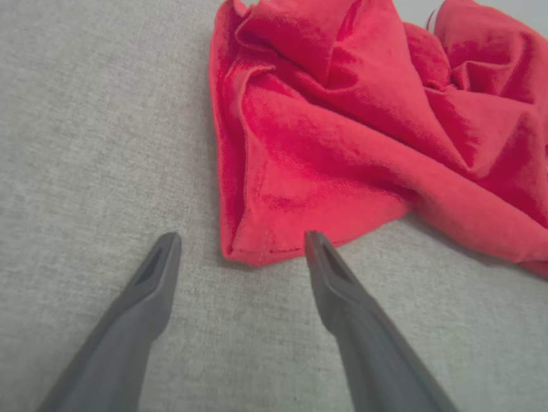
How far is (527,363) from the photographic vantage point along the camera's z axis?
161 mm

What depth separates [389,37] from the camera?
0.596 ft

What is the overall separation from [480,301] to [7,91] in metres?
0.218

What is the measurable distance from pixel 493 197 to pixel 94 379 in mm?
185

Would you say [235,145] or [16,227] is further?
[235,145]

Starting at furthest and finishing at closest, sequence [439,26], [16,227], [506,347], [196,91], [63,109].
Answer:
1. [439,26]
2. [506,347]
3. [196,91]
4. [63,109]
5. [16,227]

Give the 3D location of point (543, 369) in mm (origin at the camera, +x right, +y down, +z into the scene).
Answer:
(135, 83, 166)

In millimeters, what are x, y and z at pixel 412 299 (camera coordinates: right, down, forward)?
(58, 40, 140)

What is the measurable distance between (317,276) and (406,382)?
0.034 meters

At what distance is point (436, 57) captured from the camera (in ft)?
0.726

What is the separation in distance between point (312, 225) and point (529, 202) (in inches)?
6.23

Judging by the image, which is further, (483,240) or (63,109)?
(483,240)

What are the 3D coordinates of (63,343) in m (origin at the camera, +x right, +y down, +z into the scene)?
(-0.052, 0.034, 0.073)

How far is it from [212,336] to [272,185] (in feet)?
0.188

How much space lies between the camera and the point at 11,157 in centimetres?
8.5

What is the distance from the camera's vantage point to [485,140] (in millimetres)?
178

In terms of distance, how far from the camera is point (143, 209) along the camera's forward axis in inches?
3.87

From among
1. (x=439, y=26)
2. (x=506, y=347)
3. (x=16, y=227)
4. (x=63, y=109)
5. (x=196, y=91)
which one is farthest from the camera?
(x=439, y=26)

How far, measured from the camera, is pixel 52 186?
3.44 inches

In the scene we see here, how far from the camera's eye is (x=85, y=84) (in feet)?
0.359

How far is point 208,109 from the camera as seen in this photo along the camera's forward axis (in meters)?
0.133

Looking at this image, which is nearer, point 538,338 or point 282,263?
point 282,263

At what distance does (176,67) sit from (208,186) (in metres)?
0.064
